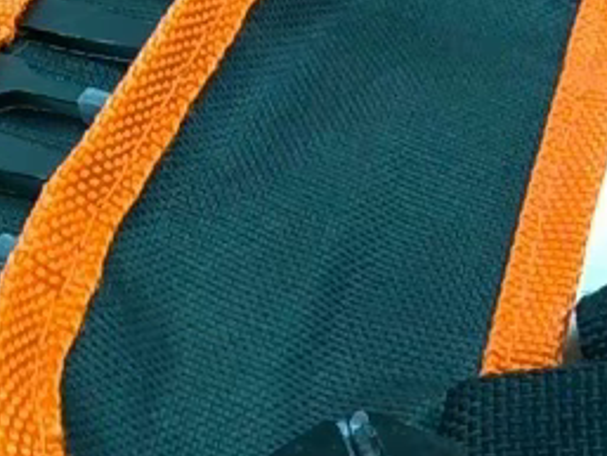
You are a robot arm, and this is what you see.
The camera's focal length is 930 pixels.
Operator: Could you estimate how far the surface at column 534, row 199 is from the camera, in millimetres?
Robot: 127 mm
Operator: Is the surface at column 183, row 29 less than 200 mm out from the lens?
Robot: yep
Operator: If I'm looking through this camera, how far away is the surface at column 478, row 95, in millimetres?
Robot: 140 mm
Operator: How far are the surface at column 301, row 176 and the surface at column 534, row 199 from each other, in millimetres?
Robot: 31 mm
Operator: The surface at column 523, row 261 — depth, in millimetres?
Robot: 120 mm
Operator: depth from camera for the surface at column 149, row 64
I need it in millimetres.
Robot: 129 mm
Operator: Measure how far the surface at column 149, row 64 and the surface at column 244, row 199 are from each other. I need it in millimetres.
Robot: 24 mm
Operator: Give me the range from the camera to the surface at column 301, row 176. I need it in millimetres.
Robot: 126 mm
